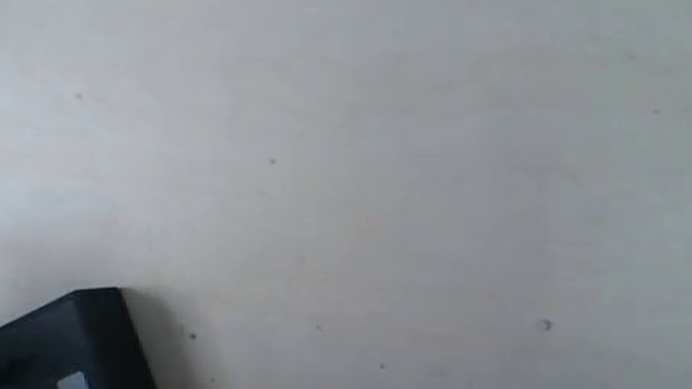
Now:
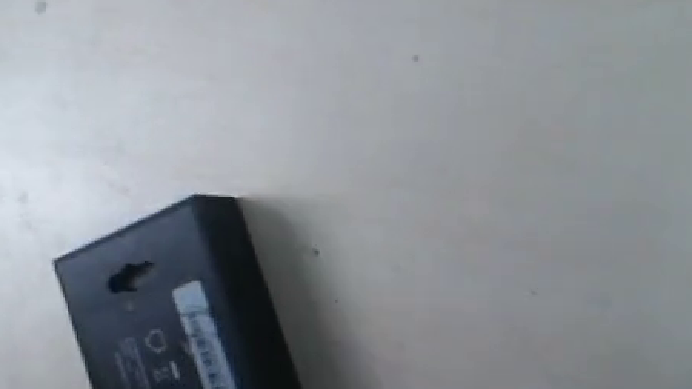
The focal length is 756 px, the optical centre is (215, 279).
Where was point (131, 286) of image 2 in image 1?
[16, 380]
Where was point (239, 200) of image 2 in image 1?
[122, 290]
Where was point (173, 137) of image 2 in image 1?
[56, 233]
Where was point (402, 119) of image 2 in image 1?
[261, 214]
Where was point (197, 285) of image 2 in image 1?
[80, 375]
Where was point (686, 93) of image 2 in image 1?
[493, 190]
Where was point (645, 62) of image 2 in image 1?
[458, 165]
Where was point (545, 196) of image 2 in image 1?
[386, 281]
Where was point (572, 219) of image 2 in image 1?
[410, 301]
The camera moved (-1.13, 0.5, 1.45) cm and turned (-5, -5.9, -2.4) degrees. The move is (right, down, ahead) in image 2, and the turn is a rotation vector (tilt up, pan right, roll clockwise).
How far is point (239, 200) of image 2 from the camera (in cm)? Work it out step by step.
Match in image 1: (122, 290)
Lens distortion: small
Corrected for the turn = (122, 290) rotated by (5, 5.9, 2.4) degrees = (201, 222)
Shift in x = 201 - 239 = -38 px
Pixels from centre = 201 - 215 = -14 px
Depth = (focal length * move right - pixels from centre * move ahead) / shift = (756 * (-1.13) - (-14) * 1.45) / (-38) = (-854.28 - (-20.3)) / (-38) = -833.98 / (-38) = 21.9 cm
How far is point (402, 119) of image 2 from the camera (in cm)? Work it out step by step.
Match in image 1: (261, 214)
Lens distortion: small
Corrected for the turn = (261, 214) rotated by (5, 5.9, 2.4) degrees = (345, 149)
Shift in x = 345 - 402 = -57 px
Pixels from centre = 345 - 215 = 130 px
Depth = (focal length * move right - pixels from centre * move ahead) / shift = (756 * (-1.13) - 130 * 1.45) / (-57) = (-854.28 - 188.5) / (-57) = -1042.78 / (-57) = 18.3 cm
